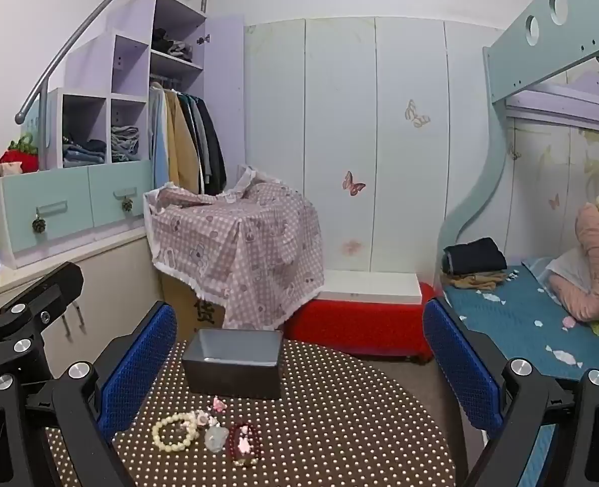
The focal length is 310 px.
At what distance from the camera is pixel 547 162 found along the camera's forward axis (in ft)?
4.279

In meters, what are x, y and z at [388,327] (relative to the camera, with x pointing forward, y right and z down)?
(1.450, 0.432, 0.414)

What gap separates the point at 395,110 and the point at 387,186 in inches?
16.61

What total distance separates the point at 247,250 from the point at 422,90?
1.236 meters

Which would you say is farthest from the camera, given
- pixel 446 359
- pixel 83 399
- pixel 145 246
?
pixel 145 246

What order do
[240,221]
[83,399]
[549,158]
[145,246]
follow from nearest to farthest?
[83,399] → [240,221] → [145,246] → [549,158]

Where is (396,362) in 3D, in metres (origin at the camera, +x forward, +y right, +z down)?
(1.527, 0.513, 0.641)

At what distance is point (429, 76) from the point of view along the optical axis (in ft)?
4.589

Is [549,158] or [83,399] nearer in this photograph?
[83,399]

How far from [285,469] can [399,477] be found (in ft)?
0.439

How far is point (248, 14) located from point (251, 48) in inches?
10.45

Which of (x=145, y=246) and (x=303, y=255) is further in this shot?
(x=303, y=255)

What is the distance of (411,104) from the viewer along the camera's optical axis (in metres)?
1.473

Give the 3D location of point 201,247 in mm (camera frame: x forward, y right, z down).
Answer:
(1120, -361, 19)

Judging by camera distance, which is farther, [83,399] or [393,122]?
[393,122]

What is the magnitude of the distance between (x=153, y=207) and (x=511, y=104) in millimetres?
1851

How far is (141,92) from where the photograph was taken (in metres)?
1.214

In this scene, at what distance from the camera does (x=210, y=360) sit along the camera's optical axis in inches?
16.20

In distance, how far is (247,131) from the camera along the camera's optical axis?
5.718 feet

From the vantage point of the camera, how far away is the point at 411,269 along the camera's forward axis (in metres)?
1.714

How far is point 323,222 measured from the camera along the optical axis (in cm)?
177.6

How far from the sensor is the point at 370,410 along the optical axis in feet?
1.300

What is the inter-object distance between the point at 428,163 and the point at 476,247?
517 mm
